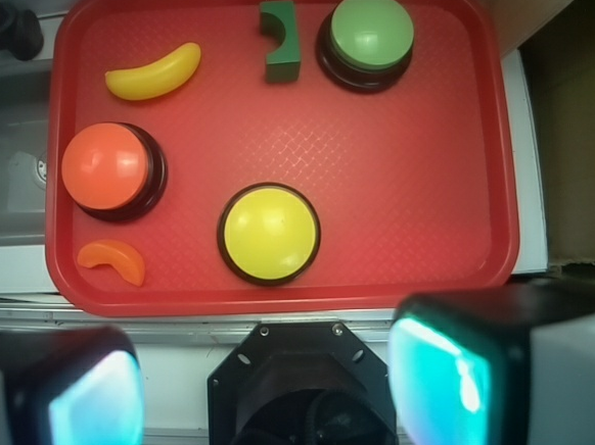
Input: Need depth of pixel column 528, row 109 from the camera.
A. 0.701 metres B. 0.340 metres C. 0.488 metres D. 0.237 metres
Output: B.
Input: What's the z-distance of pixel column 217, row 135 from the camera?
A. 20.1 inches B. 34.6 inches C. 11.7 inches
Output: C.
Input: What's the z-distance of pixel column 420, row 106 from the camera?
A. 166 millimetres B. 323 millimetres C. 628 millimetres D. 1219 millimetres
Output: B.
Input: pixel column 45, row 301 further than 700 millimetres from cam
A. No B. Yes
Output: A.
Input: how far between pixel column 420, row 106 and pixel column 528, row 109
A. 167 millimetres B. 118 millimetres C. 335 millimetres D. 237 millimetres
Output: B.
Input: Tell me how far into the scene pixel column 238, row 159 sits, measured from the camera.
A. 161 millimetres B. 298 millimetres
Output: B.
